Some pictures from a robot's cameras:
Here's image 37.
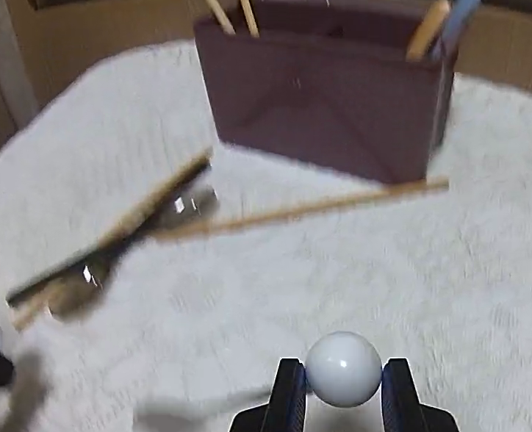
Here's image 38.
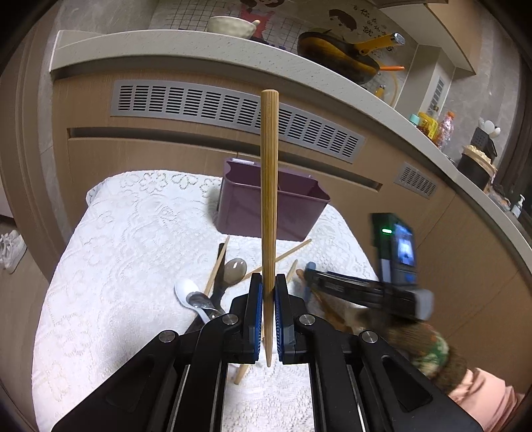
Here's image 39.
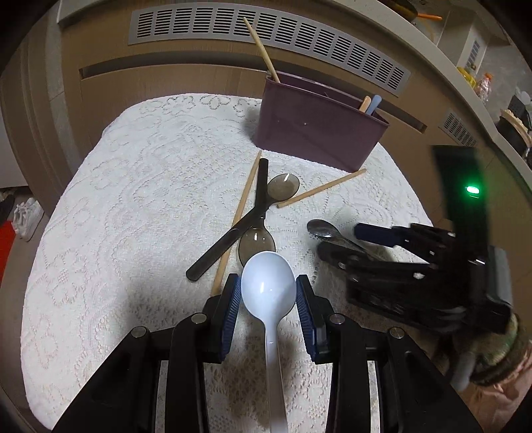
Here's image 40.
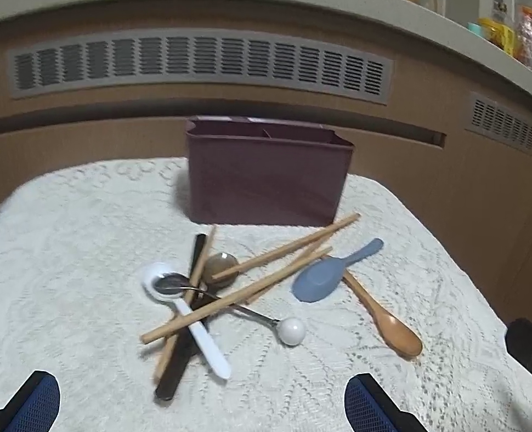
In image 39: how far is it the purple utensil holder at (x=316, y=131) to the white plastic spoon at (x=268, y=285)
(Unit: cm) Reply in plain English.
They're about 22 cm apart.
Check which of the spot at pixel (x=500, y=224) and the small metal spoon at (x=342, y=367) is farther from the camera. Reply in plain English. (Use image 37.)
It's the spot at pixel (x=500, y=224).
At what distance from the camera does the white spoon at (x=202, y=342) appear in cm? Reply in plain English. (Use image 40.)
It's about 22 cm away.
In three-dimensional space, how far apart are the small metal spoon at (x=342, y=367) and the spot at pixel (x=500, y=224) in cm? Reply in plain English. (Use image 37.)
Roughly 21 cm in a straight line.
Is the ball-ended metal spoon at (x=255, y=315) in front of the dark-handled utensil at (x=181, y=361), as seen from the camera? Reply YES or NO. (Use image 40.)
NO.
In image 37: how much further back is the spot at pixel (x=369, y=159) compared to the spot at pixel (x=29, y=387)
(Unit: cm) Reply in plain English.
by 7 cm
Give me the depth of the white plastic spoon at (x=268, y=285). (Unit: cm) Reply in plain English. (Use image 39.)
About 13 cm from the camera.
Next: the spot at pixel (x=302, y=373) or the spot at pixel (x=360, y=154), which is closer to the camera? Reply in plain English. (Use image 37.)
I'd say the spot at pixel (x=302, y=373).
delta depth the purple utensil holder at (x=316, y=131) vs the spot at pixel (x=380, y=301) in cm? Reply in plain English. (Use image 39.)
15 cm.
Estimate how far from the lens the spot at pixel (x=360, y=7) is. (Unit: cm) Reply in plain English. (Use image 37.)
Looks like 32 cm.
